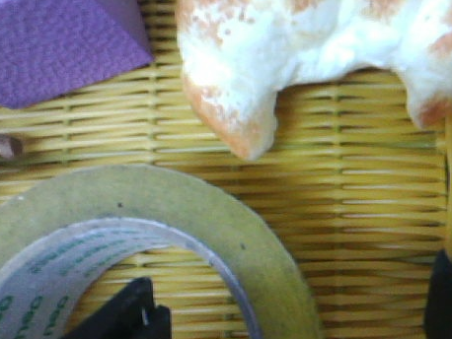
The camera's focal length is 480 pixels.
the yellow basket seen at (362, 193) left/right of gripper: right
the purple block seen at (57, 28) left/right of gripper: left
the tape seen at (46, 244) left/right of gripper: left
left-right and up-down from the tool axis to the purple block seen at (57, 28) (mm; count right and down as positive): -72, -61
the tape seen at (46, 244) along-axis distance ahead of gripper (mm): 21
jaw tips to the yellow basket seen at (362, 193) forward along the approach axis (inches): 2.4
